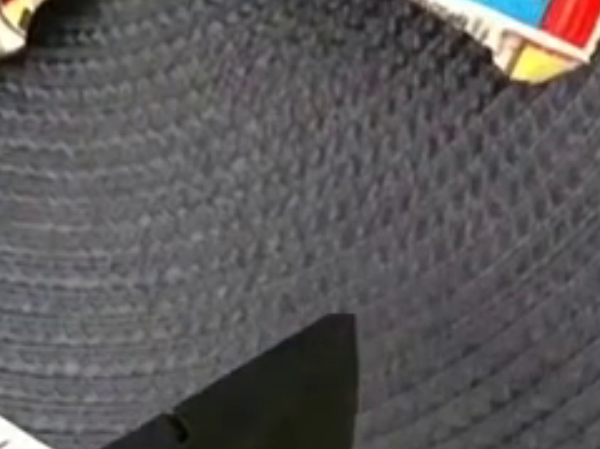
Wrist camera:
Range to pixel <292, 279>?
Maybe 14.5 centimeters.
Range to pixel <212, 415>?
Maybe 7.9 centimeters.
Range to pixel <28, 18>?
Maybe 16.3 centimeters.
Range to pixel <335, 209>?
Maybe 14.4 centimeters.
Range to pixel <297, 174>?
Maybe 14.7 centimeters.
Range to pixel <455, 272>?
Maybe 13.5 centimeters.
